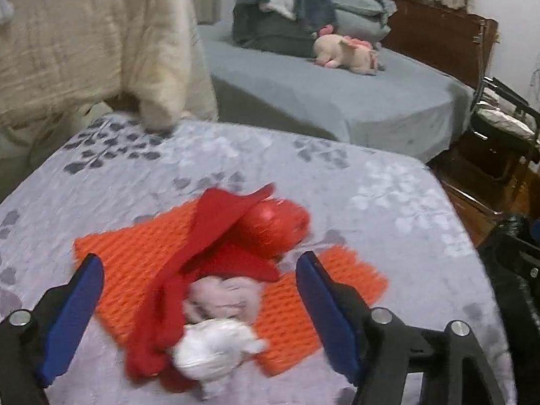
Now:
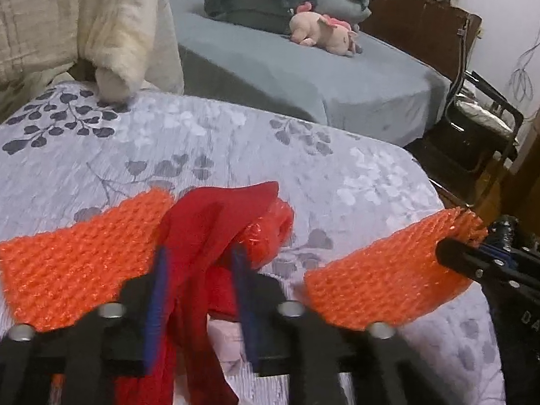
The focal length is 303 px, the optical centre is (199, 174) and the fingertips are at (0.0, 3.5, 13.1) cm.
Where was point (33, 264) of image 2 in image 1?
[105, 253]
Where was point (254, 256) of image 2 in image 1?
[276, 245]
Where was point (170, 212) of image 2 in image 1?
[211, 213]
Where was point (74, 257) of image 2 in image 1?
[136, 248]
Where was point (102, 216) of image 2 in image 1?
[156, 219]
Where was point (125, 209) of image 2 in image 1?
[175, 214]
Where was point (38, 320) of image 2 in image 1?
[110, 293]
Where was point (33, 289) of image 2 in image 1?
[106, 271]
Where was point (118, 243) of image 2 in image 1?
[170, 239]
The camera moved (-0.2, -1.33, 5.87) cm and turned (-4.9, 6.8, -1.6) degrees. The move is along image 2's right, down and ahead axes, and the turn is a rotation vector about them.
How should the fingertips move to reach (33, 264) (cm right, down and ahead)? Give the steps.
Match in image 1: (105, 253)
Lens distortion: too large to triangulate
Estimated depth ≈ 15.0 cm
Right of the camera ≈ -9.6 cm
Down from the camera ≈ 5.1 cm
Offset = (right, down, depth) − fingertips = (-9.6, 5.1, 15.0) − (0.0, 3.5, 13.1) = (-9.6, 1.6, 1.9) cm
Is that point where the fingertips would close? no
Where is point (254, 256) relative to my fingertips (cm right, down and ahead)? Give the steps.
Match in image 1: (276, 245)
Lens distortion: small
With the camera's turn undone = (276, 245) rotated by (4.9, -6.8, 1.6) degrees = (236, 218)
Shift in y = 218 − 256 = -38 px
Pixels from centre = 218 − 174 = 44 px
Depth = (focal length × move down − pixels from centre × move ahead) ÷ shift = (303 × (-1.33) − 44 × 5.87) ÷ (-38) = (-402.99 − 258.28) ÷ (-38) = -661.27 ÷ (-38) = 17.4 cm
Right of the camera ≈ 3.3 cm
Down from the camera ≈ 4.8 cm
Offset = (right, down, depth) − fingertips = (3.3, 4.8, 17.4) − (0.0, 3.5, 13.1) = (3.3, 1.3, 4.3) cm
Is that point where the fingertips would close? no
